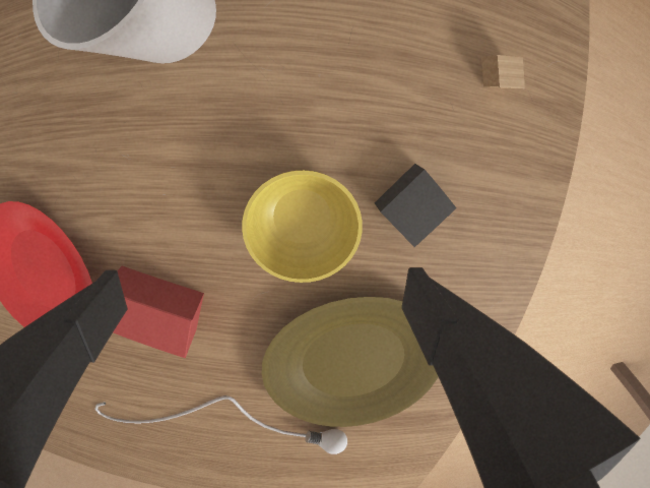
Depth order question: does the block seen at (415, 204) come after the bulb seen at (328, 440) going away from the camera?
No
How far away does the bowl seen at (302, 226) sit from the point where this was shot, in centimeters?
27.6 centimeters
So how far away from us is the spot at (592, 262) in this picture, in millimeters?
1167 millimeters
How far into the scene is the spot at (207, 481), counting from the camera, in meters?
0.467 meters
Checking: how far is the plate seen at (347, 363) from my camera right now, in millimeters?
344 millimeters
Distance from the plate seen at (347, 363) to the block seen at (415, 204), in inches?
7.4 inches
